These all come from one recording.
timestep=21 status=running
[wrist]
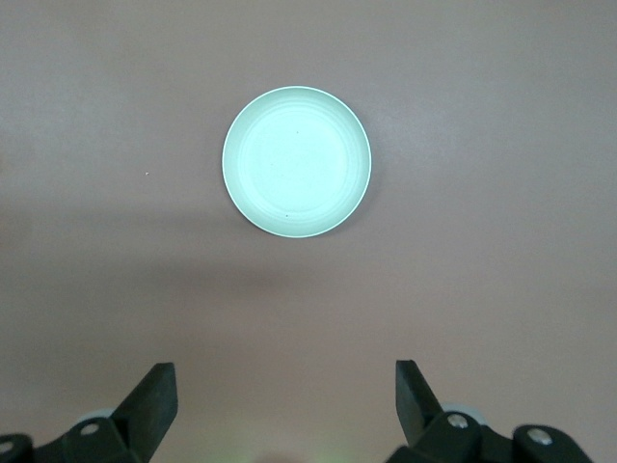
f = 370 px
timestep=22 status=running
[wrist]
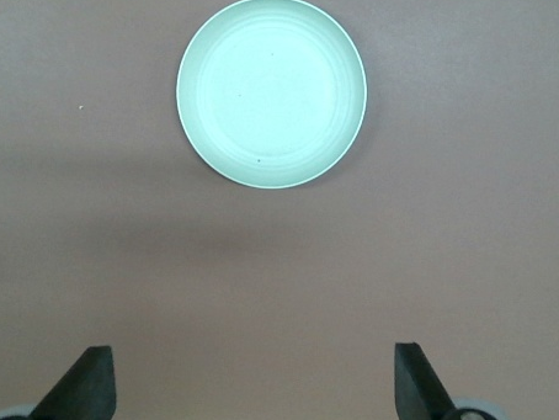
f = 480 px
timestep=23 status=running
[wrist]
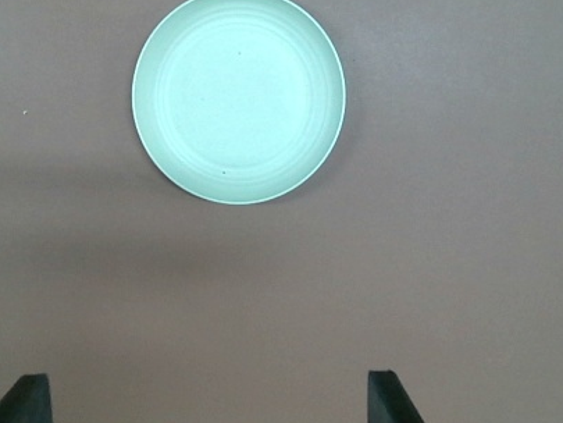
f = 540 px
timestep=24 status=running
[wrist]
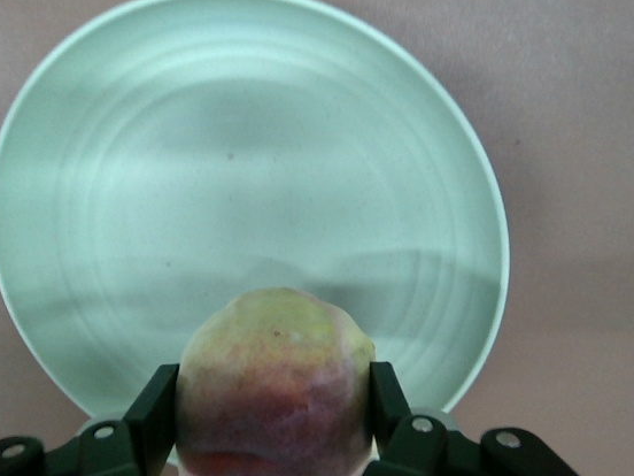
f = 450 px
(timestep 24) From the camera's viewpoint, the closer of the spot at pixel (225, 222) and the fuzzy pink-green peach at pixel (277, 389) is the fuzzy pink-green peach at pixel (277, 389).
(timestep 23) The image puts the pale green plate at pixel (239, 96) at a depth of 573 mm.
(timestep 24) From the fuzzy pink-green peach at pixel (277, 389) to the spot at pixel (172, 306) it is 106 mm.
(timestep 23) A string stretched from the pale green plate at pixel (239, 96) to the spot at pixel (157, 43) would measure 102 mm.
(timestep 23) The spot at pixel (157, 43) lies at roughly 547 mm from the camera.
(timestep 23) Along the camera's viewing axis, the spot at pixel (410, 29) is 567 mm out.
